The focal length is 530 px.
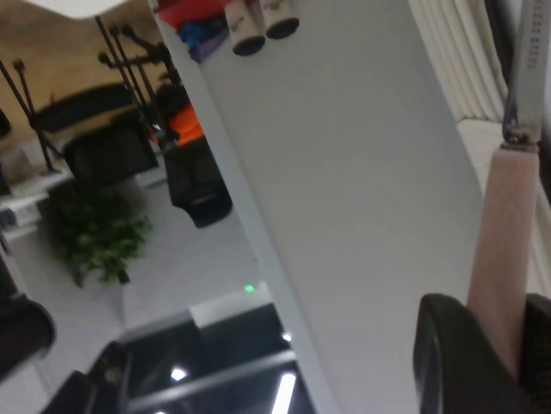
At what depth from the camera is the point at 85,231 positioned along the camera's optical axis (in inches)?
174.71

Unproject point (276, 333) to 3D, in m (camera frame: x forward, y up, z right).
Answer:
(4.721, -1.074, -0.040)

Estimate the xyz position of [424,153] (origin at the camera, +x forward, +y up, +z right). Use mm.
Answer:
(1343, 151, 362)

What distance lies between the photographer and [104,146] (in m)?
2.767

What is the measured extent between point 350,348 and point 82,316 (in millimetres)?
3724

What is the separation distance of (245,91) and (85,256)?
11.560ft

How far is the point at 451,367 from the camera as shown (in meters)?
0.093

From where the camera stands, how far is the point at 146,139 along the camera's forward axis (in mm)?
2798

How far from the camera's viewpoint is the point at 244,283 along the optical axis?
175.62 inches

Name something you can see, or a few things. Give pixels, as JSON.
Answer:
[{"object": "pink spoon", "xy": [501, 251]}]

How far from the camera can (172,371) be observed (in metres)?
4.988

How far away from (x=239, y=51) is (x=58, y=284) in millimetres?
3696

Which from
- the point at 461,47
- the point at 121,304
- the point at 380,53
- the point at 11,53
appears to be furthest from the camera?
the point at 121,304

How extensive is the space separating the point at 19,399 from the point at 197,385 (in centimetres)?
168.5

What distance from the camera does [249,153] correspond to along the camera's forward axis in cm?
144.1

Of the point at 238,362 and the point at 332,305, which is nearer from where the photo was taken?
the point at 332,305

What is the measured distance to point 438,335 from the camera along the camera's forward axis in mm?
109
